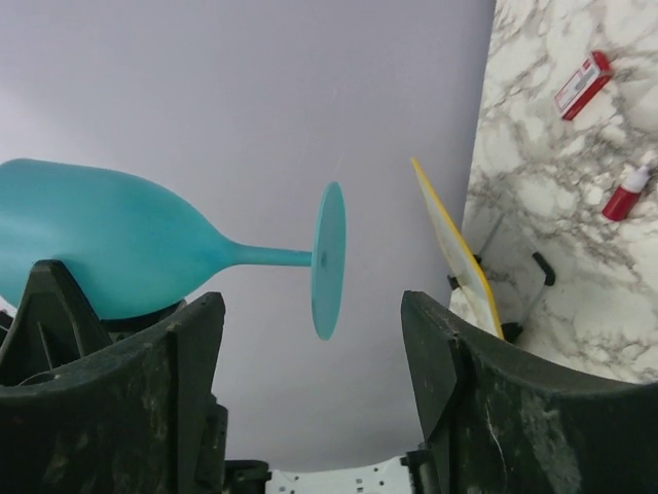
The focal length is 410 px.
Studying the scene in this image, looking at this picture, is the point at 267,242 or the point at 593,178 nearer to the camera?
the point at 593,178

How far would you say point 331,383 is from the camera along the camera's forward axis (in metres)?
0.807

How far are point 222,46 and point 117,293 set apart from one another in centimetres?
60.3

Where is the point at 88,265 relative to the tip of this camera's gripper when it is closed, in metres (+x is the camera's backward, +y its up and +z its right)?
(-0.032, 0.011, -0.102)

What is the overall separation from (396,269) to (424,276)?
0.059 metres

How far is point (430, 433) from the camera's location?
0.116m

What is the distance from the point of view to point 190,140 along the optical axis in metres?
0.686

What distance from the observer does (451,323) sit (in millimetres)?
108

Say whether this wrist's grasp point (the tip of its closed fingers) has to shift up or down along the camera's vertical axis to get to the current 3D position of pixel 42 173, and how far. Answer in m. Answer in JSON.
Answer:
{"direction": "up", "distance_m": 0.054}

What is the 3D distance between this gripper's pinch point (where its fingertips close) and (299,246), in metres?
0.601

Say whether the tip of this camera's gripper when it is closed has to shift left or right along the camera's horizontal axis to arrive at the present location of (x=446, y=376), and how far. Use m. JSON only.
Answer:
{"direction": "right", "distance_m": 0.035}

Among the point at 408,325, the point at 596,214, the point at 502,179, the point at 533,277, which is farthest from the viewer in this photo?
the point at 502,179

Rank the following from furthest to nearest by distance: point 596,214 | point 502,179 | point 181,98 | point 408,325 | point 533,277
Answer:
point 181,98, point 502,179, point 533,277, point 596,214, point 408,325

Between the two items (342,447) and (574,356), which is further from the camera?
(342,447)

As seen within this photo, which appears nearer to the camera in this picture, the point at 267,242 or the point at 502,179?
the point at 502,179

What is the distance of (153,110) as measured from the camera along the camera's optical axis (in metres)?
0.668

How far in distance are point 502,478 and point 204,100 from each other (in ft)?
2.343

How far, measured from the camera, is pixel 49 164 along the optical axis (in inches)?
7.81

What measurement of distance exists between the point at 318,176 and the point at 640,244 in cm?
48.6

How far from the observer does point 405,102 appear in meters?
0.729

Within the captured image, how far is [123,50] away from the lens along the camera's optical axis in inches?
25.35

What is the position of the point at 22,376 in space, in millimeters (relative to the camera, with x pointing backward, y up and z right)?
(-208, -66, -161)

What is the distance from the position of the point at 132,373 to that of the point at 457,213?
29.99 inches

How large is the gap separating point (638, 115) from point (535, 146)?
0.155m

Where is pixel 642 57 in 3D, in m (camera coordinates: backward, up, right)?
(-0.402, 0.192, 0.312)

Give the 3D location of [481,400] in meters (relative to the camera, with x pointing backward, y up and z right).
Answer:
(-0.079, -0.030, 0.029)

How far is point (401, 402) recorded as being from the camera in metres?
0.840
